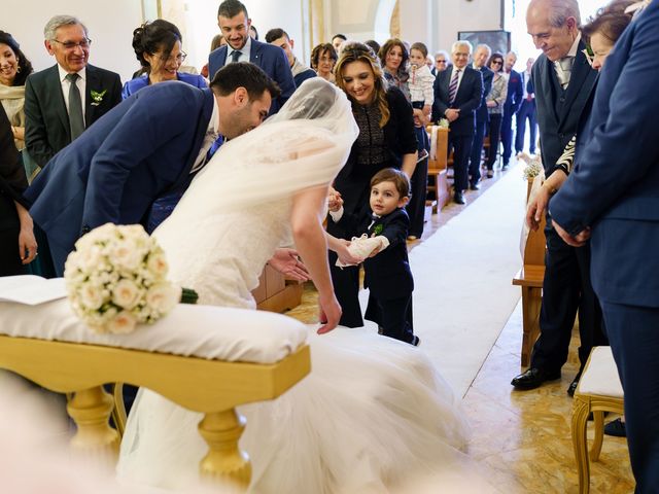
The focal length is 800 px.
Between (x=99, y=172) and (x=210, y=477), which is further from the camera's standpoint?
(x=99, y=172)

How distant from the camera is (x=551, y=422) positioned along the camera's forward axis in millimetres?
3494

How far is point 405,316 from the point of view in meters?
4.10

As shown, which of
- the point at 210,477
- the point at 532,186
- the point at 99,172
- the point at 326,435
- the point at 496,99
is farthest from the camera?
the point at 496,99

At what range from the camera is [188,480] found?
1.82 metres

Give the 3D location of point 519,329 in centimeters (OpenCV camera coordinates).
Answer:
(115, 50, 485)

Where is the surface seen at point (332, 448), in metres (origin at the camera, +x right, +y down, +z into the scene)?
(0.01, 0.54, 2.15)

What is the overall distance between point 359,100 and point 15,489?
11.0 ft

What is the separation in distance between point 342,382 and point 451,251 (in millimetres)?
4724

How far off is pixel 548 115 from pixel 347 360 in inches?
71.2

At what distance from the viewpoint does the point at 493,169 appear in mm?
13055

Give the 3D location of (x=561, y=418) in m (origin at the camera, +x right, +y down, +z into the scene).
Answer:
(1.03, 0.76, 3.53)

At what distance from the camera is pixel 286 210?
2.37m

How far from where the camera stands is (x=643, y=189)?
2.21 m

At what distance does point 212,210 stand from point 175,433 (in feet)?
2.17

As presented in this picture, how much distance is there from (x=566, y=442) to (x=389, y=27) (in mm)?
13518

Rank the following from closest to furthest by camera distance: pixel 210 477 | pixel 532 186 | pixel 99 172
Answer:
pixel 210 477 < pixel 99 172 < pixel 532 186

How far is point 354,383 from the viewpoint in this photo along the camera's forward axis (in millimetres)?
2412

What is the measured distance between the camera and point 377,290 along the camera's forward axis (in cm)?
394

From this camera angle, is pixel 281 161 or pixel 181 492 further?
pixel 281 161

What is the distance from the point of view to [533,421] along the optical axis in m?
3.52

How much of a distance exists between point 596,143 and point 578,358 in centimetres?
230
